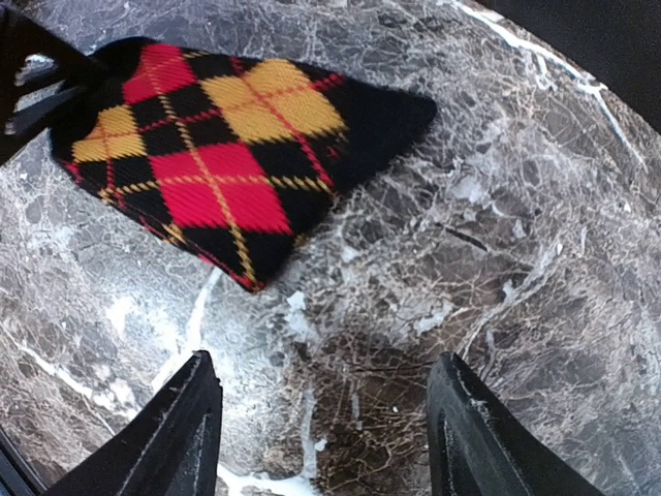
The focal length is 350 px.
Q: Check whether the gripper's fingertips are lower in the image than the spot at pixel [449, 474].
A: no
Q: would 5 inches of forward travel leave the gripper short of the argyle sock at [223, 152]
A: no
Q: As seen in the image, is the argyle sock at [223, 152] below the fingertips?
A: no
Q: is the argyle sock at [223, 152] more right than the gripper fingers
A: no
